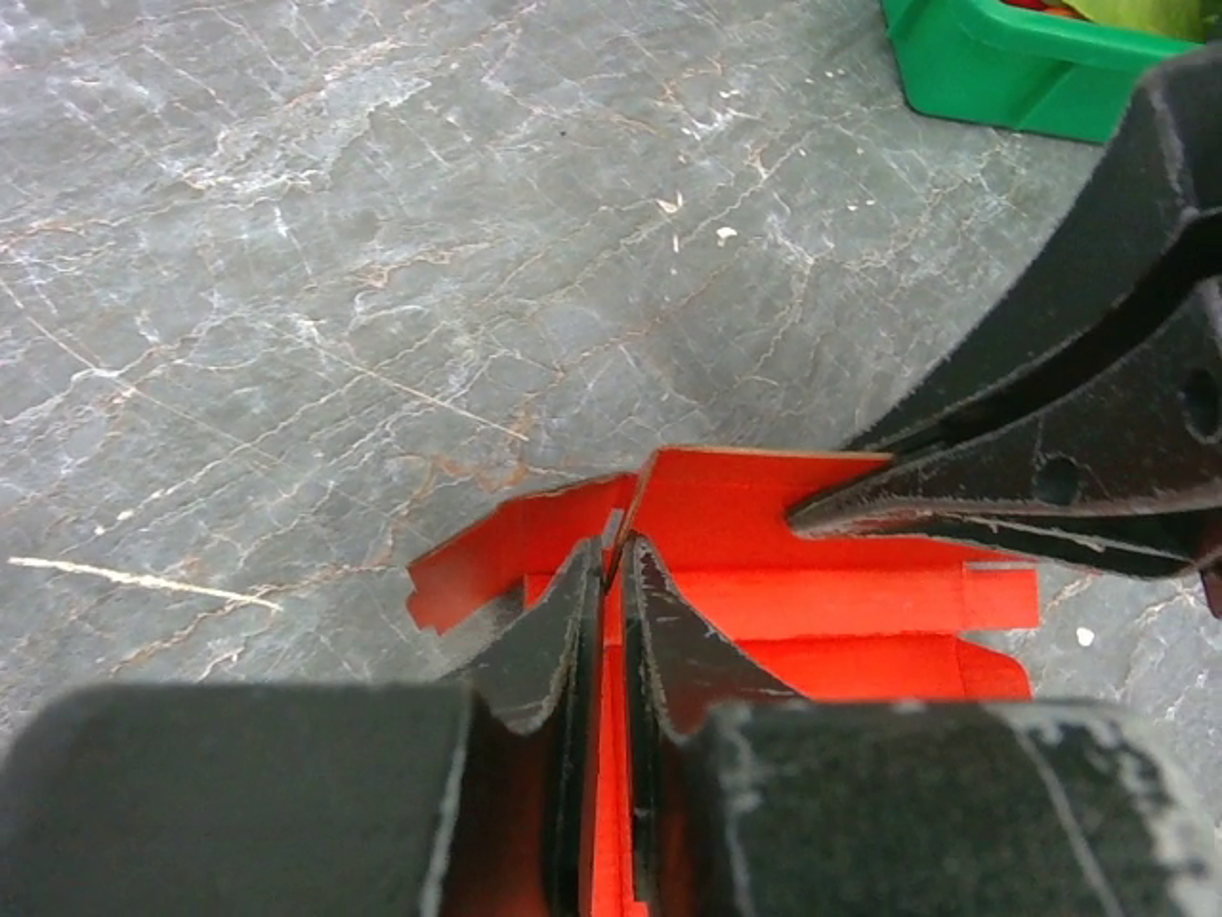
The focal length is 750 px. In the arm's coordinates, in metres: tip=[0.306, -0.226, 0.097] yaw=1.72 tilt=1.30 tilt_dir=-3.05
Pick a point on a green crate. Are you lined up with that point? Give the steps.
Green crate: at (986, 62)
Going straight down, the gripper lands at: (611, 558)
Error right in the picture ~ 0.172 m
Error up in the picture ~ 0.243 m
Picture right, in the arm's axes = (cos(yaw), sin(yaw)) = (cos(1.72), sin(1.72)) = (-0.149, 0.989)
Picture up, in the arm's axes = (-sin(yaw), cos(yaw)) = (-0.989, -0.149)
Move = error right * picture right + error up * picture up = 0.172 * (-0.149, 0.989) + 0.243 * (-0.989, -0.149) = (-0.266, 0.134) m
Target = tip + move = (0.306, -0.226) + (-0.266, 0.134) = (0.040, -0.092) m
Length of the move = sqrt((-0.266)**2 + 0.134**2) = 0.298 m
Lined up (within 0.02 m)? 0.298 >= 0.02, so no
